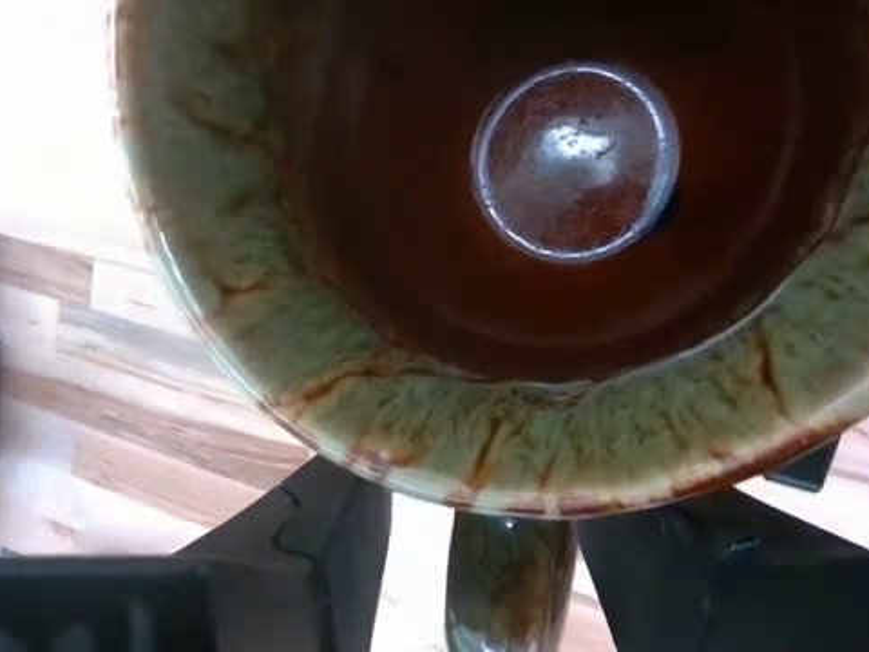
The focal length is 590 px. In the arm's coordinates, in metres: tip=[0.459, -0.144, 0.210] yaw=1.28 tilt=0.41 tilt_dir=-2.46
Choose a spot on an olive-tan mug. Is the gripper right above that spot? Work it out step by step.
Olive-tan mug: at (382, 408)
Spot straight below the gripper: (579, 311)
Error right in the picture ≈ 0.000 m
Error up in the picture ≈ 0.016 m, after correcting for the viewing angle (in raw pixels, the point is below the landing spot)
Picture right, in the arm's axes = (cos(yaw), sin(yaw)) = (cos(1.28), sin(1.28)) = (0.287, 0.958)
Picture up, in the arm's axes = (-sin(yaw), cos(yaw)) = (-0.958, 0.287)
Move = error right · picture right + error up · picture up = 0.000 · (0.287, 0.958) + 0.016 · (-0.958, 0.287) = (-0.015, 0.005) m
Target = tip + move = (0.459, -0.144) + (-0.015, 0.005) = (0.444, -0.139) m
Length of the move = √((-0.015)² + 0.005²) = 0.016 m
Lined up (within 0.02 m)? 0.016 < 0.02, so yes
